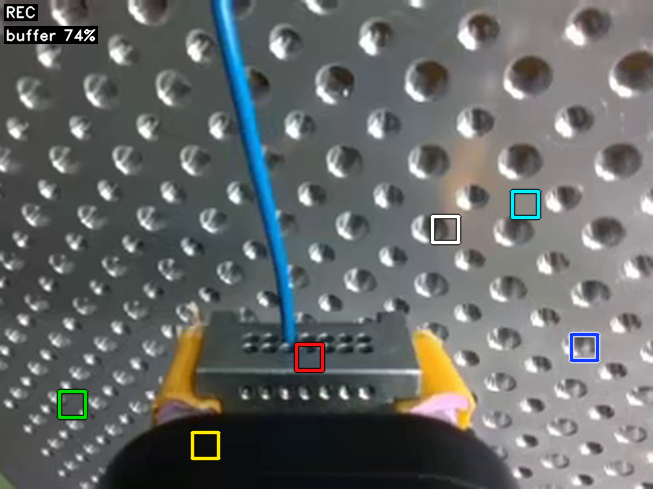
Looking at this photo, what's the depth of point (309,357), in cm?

around 11.4 cm

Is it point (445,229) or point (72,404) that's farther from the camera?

point (72,404)

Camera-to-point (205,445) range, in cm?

around 7.9 cm

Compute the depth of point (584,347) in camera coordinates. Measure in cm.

around 18.0 cm

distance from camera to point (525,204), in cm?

around 15.1 cm

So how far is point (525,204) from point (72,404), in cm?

around 21.1 cm

